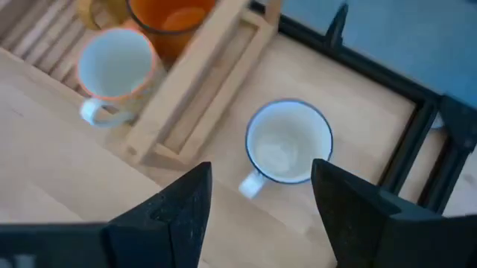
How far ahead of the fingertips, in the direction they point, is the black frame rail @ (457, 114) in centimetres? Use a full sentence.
The forward offset of the black frame rail @ (457, 114) from the gripper's fingertips along the approach axis is 22.1 cm.
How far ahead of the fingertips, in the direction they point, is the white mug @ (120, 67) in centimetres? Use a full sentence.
The forward offset of the white mug @ (120, 67) from the gripper's fingertips along the approach axis is 18.5 cm.
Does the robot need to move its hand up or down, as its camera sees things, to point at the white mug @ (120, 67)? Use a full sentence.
For the jaws to point directly at the white mug @ (120, 67), the camera frame direction is up.
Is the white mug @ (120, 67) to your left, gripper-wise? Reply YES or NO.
YES
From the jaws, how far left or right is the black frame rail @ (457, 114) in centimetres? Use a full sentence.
Measured left/right from the fingertips, the black frame rail @ (457, 114) sits 29.0 cm to the right.
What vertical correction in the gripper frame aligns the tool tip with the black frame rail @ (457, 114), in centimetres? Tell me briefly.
The gripper should go 3.3 cm down.
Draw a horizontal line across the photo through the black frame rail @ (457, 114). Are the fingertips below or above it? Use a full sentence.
The fingertips appear below the black frame rail @ (457, 114) in the photo.
